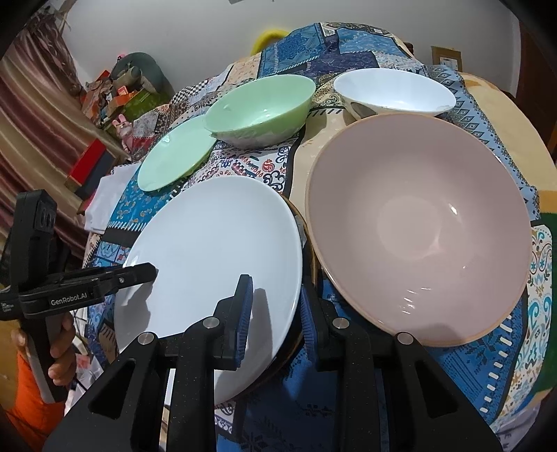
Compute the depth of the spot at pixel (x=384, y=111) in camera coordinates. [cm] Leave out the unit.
15.1
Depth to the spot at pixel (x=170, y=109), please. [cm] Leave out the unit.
87.4
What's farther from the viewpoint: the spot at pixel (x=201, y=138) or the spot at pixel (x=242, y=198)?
spot at pixel (x=201, y=138)
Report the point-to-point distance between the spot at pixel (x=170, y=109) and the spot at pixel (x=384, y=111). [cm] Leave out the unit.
107.8
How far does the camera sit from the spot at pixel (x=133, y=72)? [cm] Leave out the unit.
103.8
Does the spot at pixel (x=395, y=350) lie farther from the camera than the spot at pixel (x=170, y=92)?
No
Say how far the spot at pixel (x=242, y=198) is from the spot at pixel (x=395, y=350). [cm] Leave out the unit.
15.1
